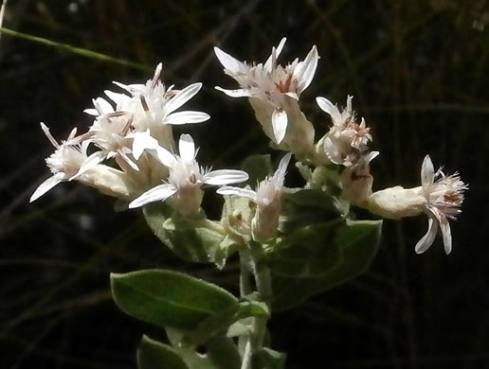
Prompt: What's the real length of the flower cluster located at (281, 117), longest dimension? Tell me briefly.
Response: Approximately 0.051 m.

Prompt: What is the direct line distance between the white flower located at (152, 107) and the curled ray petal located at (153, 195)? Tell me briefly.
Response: Approximately 0.013 m.

